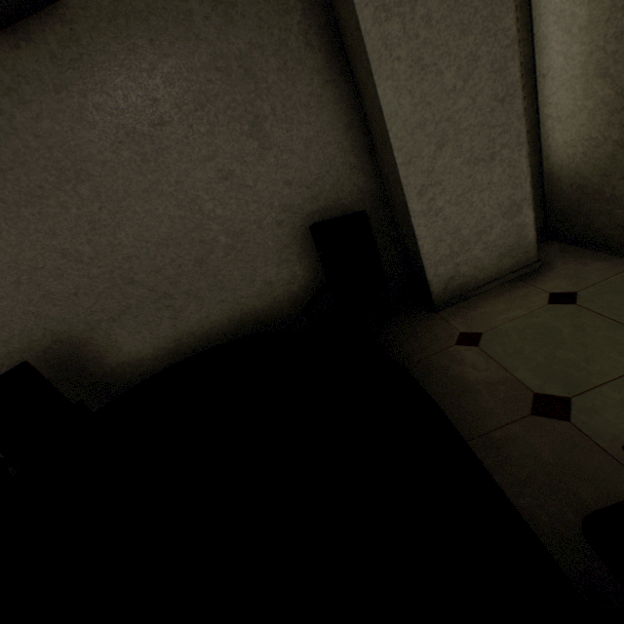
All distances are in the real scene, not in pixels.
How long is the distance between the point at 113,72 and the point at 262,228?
1423mm

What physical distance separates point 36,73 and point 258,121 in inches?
57.8

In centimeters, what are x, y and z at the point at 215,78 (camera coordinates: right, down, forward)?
(-69, -167, 223)

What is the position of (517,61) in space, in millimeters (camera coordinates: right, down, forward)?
(1380, -1681, 2098)

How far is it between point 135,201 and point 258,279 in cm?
115

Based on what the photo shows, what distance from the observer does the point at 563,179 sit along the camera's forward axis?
2.66 meters

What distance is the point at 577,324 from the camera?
81.7 inches

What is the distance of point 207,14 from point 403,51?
1.32 meters

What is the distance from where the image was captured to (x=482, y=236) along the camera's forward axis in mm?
2578

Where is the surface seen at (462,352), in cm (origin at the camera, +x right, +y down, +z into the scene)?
(110, 29, 227)

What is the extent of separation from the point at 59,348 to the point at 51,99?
2007mm

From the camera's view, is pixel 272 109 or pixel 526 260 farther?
pixel 526 260

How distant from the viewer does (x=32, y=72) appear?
2.08m

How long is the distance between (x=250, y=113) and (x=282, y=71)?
36cm

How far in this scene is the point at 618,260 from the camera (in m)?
2.43

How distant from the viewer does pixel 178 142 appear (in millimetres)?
2354

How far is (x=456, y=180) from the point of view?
2363 millimetres

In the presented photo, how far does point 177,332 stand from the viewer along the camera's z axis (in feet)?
9.76

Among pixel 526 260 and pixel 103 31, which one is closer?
pixel 103 31

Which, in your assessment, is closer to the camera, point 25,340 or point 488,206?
point 488,206

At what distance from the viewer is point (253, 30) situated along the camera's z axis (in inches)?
84.6
